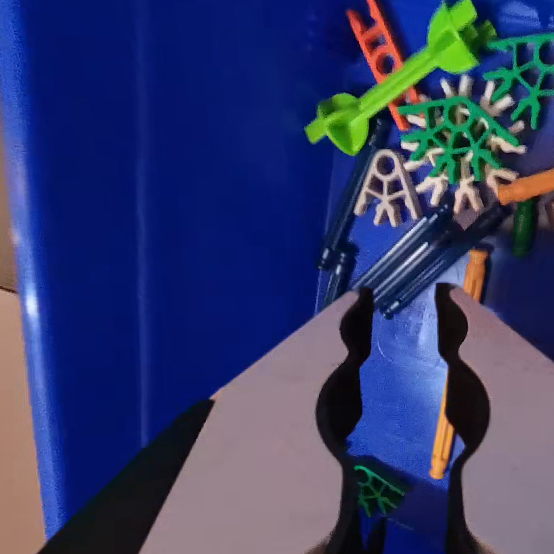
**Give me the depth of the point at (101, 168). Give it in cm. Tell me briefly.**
13.3 centimeters from the camera.

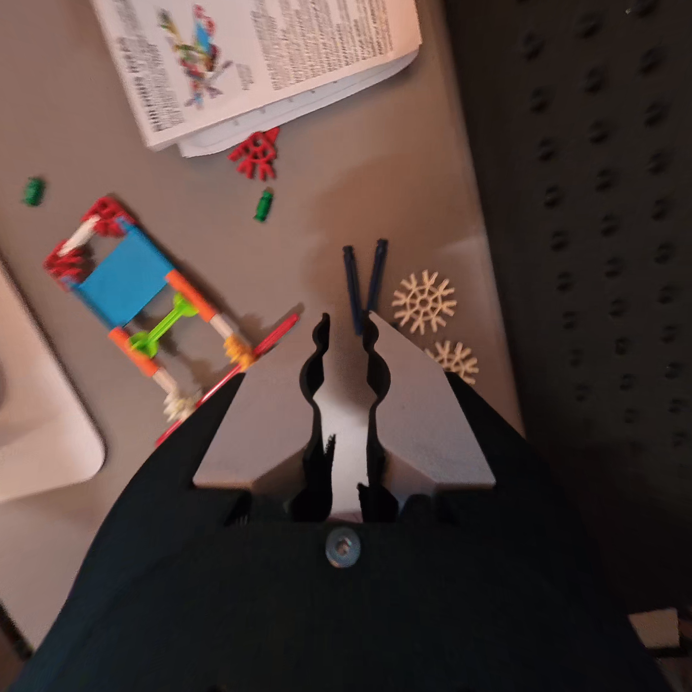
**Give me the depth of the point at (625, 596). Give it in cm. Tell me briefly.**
19.6 centimeters from the camera.

